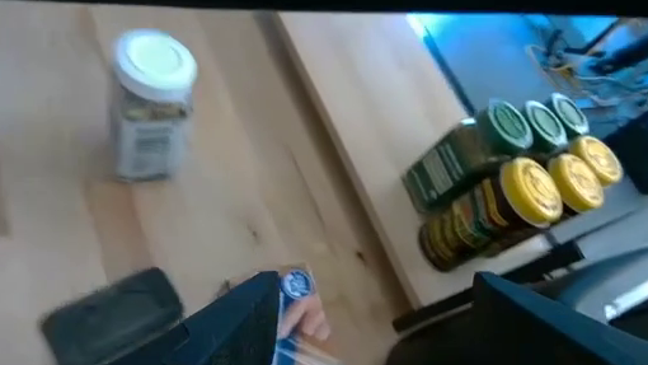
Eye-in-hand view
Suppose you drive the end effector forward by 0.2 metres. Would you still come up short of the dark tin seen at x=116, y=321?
no
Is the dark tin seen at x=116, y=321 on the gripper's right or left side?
left
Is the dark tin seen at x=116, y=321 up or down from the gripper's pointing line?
down
